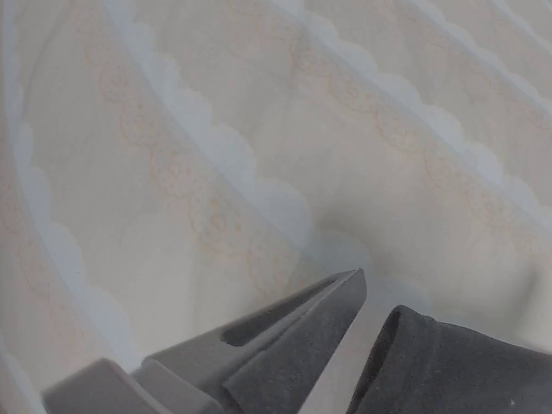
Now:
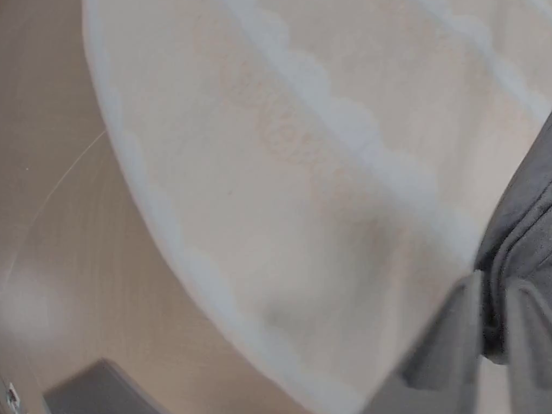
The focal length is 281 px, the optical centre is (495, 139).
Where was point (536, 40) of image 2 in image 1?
hidden
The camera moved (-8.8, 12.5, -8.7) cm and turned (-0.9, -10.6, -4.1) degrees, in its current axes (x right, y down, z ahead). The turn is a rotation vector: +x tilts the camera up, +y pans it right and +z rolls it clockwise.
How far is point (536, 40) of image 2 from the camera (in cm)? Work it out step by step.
In image 1: hidden, so can't triangulate
Depth: about 16.7 cm
